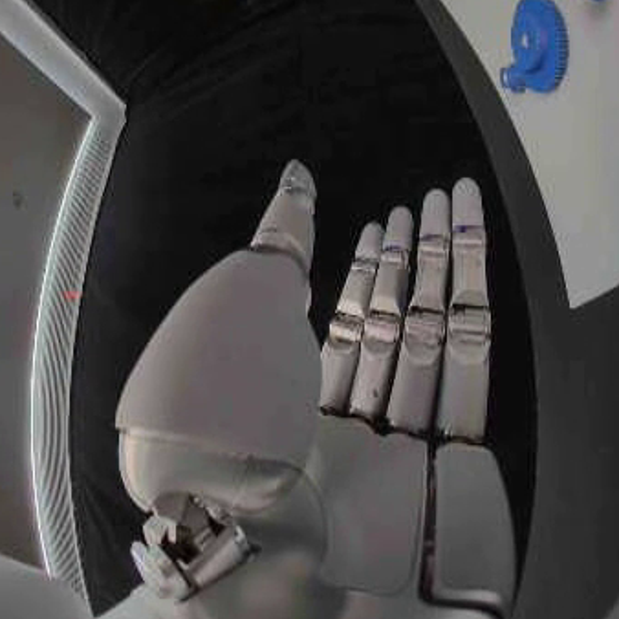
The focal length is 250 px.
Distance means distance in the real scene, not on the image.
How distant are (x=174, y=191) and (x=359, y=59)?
818 millimetres

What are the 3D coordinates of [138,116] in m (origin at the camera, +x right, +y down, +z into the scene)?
(-1.019, -0.893, 1.054)

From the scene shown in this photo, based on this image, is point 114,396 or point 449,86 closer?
point 449,86

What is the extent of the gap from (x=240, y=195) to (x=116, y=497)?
45.32 inches

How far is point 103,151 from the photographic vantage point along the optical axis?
3.338ft

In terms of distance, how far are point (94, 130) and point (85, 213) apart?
0.43 m

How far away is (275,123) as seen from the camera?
742 mm

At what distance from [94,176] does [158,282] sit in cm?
86.7

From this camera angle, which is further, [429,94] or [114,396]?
[114,396]

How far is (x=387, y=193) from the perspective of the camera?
0.60 meters

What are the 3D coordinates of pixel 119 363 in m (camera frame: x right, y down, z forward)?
(-0.768, 0.201, 0.829)

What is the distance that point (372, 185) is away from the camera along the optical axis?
0.62 m

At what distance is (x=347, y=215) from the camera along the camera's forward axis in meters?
0.62

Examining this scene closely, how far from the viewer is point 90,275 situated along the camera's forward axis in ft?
3.20

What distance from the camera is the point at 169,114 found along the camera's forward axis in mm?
945

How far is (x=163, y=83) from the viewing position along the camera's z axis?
40.04 inches

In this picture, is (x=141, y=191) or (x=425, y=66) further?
(x=141, y=191)

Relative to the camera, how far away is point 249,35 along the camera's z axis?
0.85m

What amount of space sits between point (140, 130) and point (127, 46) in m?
0.43

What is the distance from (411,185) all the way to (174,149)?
0.96 m

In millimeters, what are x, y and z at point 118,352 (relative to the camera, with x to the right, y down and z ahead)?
(-788, 168, 841)
